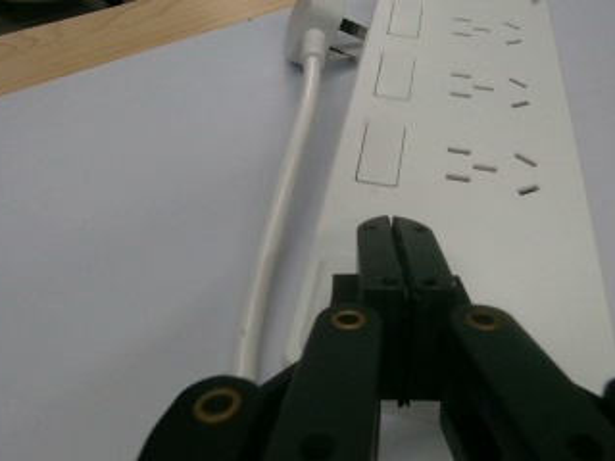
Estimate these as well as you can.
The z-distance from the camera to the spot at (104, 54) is 10.2 inches.
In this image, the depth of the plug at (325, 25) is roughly 7.4 inches.
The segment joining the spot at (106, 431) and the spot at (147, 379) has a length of 0.6 inches.
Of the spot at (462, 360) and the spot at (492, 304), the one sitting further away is the spot at (492, 304).
